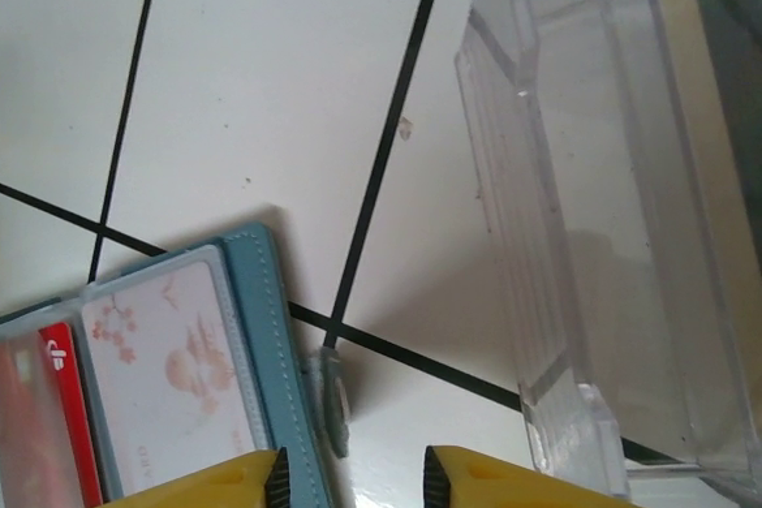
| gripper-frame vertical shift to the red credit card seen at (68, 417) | 4.6 cm down |
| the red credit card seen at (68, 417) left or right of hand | left |
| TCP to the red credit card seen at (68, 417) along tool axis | 6.8 cm |
